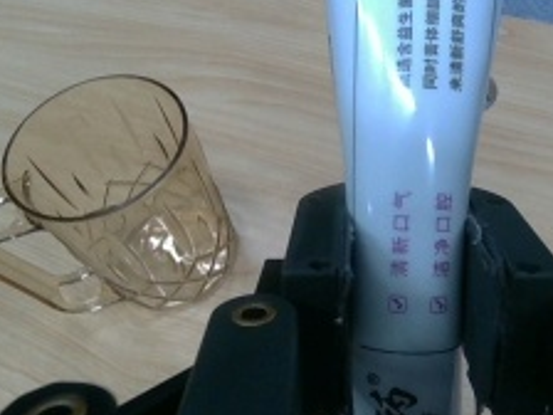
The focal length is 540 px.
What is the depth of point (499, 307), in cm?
7.6
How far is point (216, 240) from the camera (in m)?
0.270
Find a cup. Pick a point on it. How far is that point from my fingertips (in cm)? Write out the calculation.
Where the fingertips would meet: pixel (389, 238), depth ≈ 11.2 cm
Cup: pixel (109, 188), depth ≈ 28.9 cm
Ahead = object depth − fingertip depth = 28.9 − 11.2 = 17.7 cm
Right of the fingertips ≈ -13.7 cm
Down from the fingertips ≈ -1.6 cm
Straight-line distance = √(ahead² + right² + down²) = √(17.7² + (-13.7)² + (-1.6)²) = 22.4 cm
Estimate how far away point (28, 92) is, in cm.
39.1
